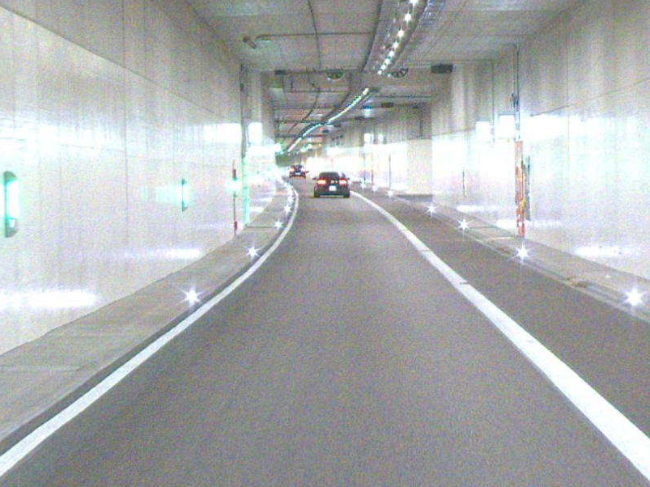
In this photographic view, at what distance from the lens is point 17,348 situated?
2333 cm

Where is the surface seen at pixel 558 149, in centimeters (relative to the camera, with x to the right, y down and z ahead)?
(558, -222, 6599)

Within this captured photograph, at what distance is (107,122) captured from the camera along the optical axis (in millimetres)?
31391

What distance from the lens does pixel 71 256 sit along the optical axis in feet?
89.7

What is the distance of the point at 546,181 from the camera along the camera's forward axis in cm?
6894

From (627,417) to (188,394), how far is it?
3425 millimetres

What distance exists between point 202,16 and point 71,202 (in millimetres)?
21439

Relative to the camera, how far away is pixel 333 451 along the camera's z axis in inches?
632

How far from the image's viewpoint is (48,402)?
19133 millimetres

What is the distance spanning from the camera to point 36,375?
2169 centimetres

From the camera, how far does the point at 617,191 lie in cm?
5203

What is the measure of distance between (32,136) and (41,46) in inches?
49.3

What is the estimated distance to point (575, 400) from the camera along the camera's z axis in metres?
20.0

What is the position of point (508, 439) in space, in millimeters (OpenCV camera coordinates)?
(1124, 1191, 16939)

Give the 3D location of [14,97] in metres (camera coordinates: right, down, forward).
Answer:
(-2.61, -1.22, 23.36)
